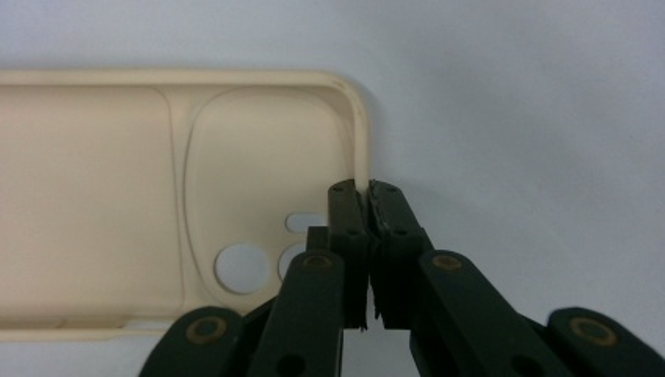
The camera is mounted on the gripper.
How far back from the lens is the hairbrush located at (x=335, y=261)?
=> I can't spot any hairbrush.
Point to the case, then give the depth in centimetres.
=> (x=118, y=195), 9.1 centimeters
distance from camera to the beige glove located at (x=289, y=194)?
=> I don't see any beige glove in this image.
